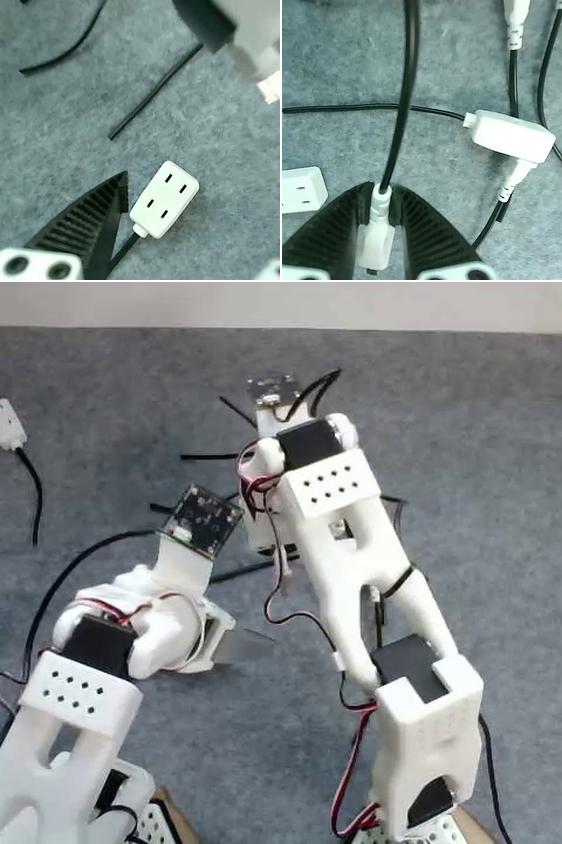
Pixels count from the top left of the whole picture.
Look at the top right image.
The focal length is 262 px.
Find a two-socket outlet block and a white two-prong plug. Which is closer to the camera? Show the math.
Two-socket outlet block: pixel (290, 189), depth ≈ 19.0 cm
White two-prong plug: pixel (376, 230), depth ≈ 11.1 cm
Comparison: 11.1 < 19.0
Answer: white two-prong plug
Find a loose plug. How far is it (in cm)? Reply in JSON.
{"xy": [515, 26], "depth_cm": 15.8}
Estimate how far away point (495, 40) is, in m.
0.174
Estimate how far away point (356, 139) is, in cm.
19.8
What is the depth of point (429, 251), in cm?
8.7
